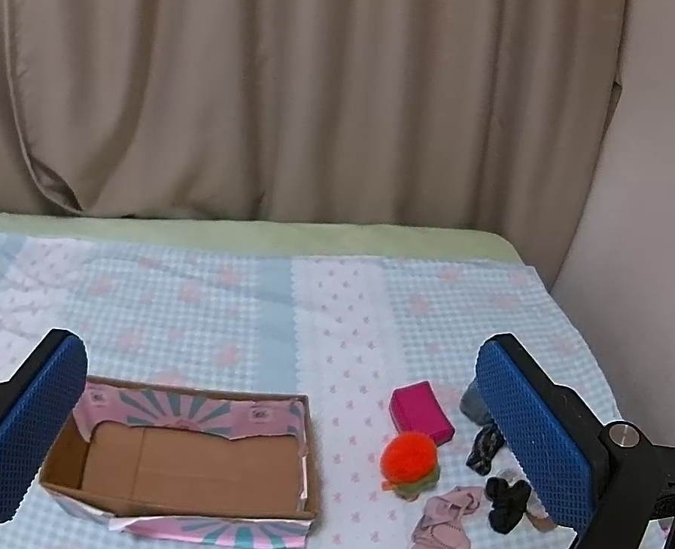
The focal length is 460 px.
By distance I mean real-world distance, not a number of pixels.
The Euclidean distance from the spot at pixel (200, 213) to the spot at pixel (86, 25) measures 46.4 cm.
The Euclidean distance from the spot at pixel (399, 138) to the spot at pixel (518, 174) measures 31.3 cm.
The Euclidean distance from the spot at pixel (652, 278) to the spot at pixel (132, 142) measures 113.4 cm.
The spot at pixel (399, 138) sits 92.4 cm from the camera.
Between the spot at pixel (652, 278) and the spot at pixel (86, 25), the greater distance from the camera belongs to the spot at pixel (652, 278).
